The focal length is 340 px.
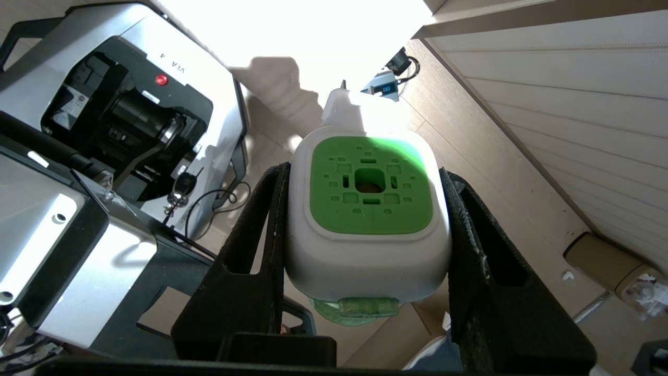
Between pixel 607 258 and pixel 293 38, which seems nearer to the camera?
pixel 293 38

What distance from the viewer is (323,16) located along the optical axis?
372 millimetres

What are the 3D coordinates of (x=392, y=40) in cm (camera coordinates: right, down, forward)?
(6.4, -17.2, 39.4)

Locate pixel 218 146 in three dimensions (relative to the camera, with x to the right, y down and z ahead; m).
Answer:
(-0.316, -0.109, 0.889)

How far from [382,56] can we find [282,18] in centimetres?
12.1

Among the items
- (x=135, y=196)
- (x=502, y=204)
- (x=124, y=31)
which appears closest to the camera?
(x=124, y=31)

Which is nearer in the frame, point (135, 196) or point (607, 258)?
point (135, 196)

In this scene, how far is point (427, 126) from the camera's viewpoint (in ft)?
4.074

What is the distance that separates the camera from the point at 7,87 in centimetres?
74.0

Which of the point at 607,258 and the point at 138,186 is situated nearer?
the point at 138,186

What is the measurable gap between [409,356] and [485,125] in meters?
0.966

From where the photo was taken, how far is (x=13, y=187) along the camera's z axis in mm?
292

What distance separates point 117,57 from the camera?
0.789 m

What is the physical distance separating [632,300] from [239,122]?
5.520 ft

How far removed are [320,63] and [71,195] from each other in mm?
295

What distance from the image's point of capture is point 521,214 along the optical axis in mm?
1435

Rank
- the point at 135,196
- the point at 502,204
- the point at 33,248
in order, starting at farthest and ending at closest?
the point at 502,204 → the point at 135,196 → the point at 33,248

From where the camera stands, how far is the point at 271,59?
14.71 inches

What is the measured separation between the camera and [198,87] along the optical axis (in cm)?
84.2

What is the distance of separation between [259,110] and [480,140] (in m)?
0.836

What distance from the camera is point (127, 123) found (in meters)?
0.843

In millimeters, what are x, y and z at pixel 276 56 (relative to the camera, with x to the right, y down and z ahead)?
(-69, -147, 374)

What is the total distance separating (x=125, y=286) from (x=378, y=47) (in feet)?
1.280
